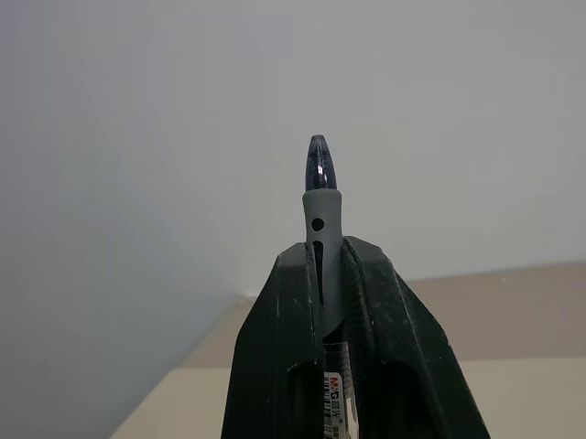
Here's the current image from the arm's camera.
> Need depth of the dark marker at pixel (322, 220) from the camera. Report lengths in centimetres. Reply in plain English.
The dark marker at pixel (322, 220) is at a depth of 9.4 cm.
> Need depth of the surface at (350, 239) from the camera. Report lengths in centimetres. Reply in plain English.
The surface at (350, 239) is at a depth of 8.9 cm.
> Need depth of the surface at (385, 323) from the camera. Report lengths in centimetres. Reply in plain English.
The surface at (385, 323) is at a depth of 6.2 cm.
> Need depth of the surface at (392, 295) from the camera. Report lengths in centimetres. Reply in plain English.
The surface at (392, 295) is at a depth of 6.8 cm.
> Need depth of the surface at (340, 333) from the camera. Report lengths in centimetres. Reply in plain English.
The surface at (340, 333) is at a depth of 8.5 cm.
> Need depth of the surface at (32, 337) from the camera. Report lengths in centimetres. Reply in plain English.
The surface at (32, 337) is at a depth of 79.1 cm.
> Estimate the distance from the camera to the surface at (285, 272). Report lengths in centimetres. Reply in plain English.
The distance from the camera to the surface at (285, 272) is 7.6 cm.
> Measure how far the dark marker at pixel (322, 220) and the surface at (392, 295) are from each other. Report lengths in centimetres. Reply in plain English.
Measured in 3D, the distance from the dark marker at pixel (322, 220) to the surface at (392, 295) is 3.2 cm.
